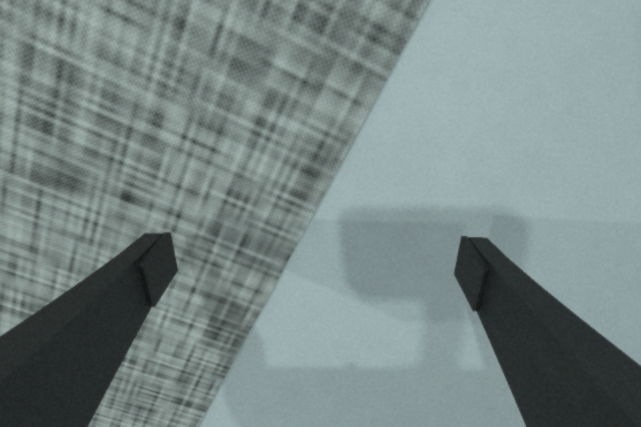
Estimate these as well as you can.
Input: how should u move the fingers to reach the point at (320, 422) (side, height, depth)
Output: About 0.0cm to the right, 12.7cm down and 2.3cm forward.
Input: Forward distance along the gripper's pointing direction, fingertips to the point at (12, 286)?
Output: The point at (12, 286) is 1.9cm ahead.
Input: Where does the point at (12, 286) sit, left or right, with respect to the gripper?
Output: From what I can see, left.
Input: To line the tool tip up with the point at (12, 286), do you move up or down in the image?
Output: In the picture, down.
